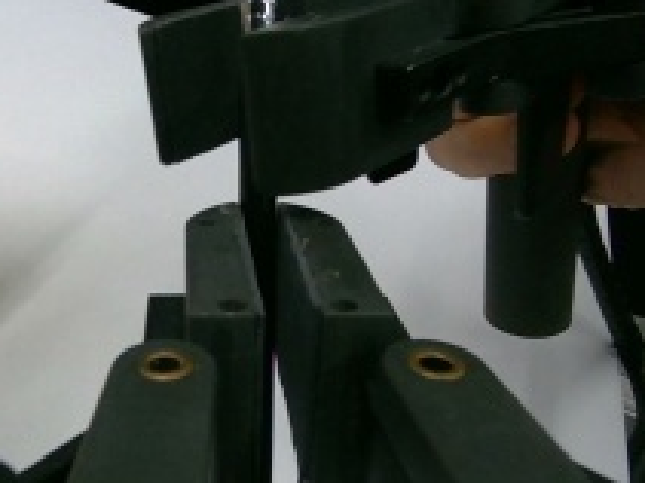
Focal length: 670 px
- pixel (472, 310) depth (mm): 354
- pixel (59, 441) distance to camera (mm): 232
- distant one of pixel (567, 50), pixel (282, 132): pixel (567, 50)
